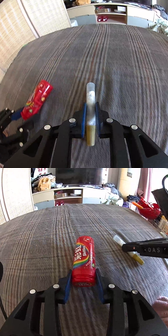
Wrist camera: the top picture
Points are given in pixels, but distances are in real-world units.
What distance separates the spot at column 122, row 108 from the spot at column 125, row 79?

57 mm

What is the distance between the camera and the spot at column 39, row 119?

136 mm

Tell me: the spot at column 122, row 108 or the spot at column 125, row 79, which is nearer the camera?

The spot at column 122, row 108

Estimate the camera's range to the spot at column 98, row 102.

128 mm

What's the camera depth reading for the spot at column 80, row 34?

272 mm

